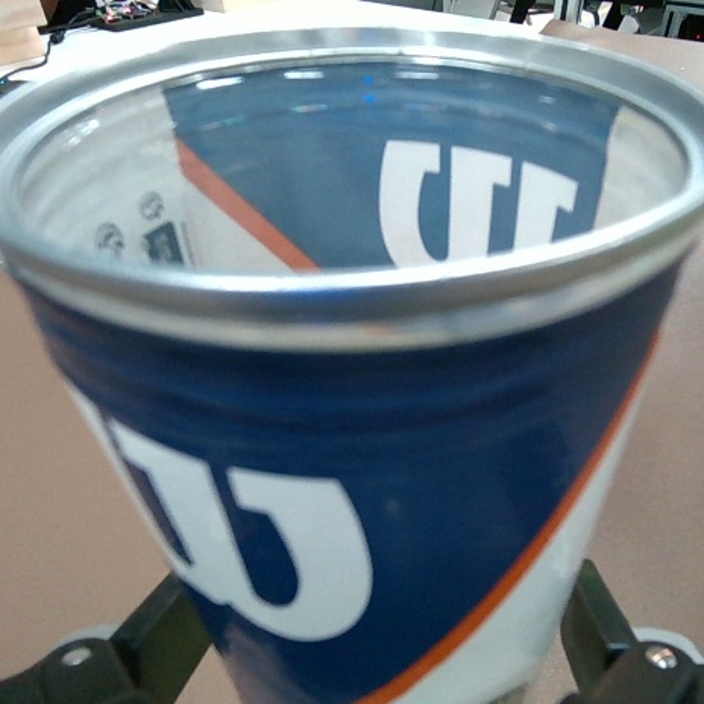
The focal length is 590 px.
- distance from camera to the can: 8 cm
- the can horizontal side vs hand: Right
